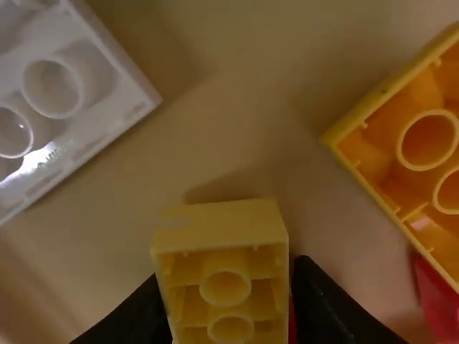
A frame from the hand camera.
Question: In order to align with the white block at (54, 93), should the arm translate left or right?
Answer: Compared with the jaws, the white block at (54, 93) is off to the left.

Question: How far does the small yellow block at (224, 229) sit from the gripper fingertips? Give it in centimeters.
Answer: The small yellow block at (224, 229) lies roughly 3.2cm from the fingertips.

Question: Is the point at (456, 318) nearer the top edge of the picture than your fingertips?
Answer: No.

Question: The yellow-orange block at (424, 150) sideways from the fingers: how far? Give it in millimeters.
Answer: Measured sideways from the fingers, the position of the yellow-orange block at (424, 150) is 44mm to the right.

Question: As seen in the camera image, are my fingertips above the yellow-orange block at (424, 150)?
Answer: No.

